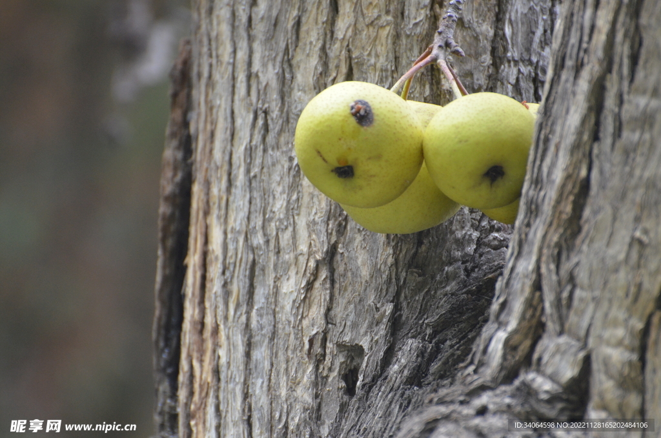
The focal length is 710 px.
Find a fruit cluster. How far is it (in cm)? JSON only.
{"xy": [415, 155], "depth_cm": 25.8}
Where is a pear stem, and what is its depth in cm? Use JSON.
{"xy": [451, 79], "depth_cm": 27.7}
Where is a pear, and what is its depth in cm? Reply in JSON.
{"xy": [412, 199], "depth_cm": 27.8}
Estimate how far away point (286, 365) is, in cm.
34.2
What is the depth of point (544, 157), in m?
0.24
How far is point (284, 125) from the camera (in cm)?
35.4
